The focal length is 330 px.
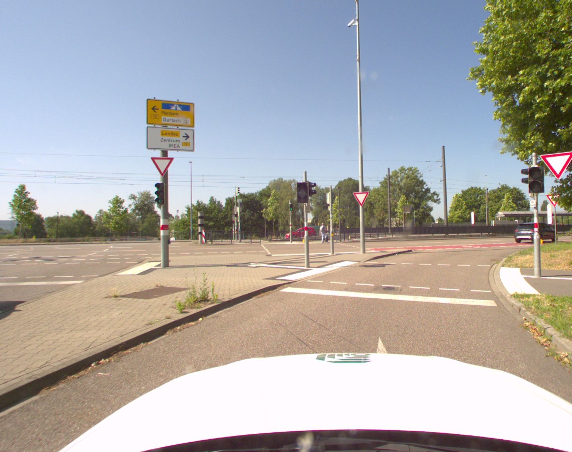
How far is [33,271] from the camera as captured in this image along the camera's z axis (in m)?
13.2

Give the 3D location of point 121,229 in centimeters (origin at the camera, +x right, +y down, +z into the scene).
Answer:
(-2374, 55, 5411)

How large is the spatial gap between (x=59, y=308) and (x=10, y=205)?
56.0m

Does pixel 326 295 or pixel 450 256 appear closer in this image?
pixel 326 295

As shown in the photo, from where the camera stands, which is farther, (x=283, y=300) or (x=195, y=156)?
(x=195, y=156)

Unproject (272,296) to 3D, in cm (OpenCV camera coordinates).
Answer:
(-24, 154, 752)

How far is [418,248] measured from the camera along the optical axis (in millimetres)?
19443

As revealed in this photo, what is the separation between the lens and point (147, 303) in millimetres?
6690

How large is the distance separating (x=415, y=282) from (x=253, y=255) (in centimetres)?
948

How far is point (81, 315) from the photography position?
5946 mm

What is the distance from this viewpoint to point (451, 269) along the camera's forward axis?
10584 millimetres

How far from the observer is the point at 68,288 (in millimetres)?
9267

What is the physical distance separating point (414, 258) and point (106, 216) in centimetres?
5093

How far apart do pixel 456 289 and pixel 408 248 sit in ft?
38.4

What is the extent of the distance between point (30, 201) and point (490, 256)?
58.8m

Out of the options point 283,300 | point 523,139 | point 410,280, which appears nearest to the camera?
point 283,300

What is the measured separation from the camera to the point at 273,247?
22.9 m

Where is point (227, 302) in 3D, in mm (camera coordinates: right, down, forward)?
(-1067, 1472, 6750)

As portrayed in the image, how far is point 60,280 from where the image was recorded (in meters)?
10.7

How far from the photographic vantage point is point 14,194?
52.0 m

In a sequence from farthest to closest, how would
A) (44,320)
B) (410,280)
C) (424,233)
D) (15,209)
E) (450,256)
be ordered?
(15,209) → (424,233) → (450,256) → (410,280) → (44,320)

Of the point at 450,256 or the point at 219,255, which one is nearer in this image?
the point at 450,256

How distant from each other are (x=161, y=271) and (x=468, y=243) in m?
19.9
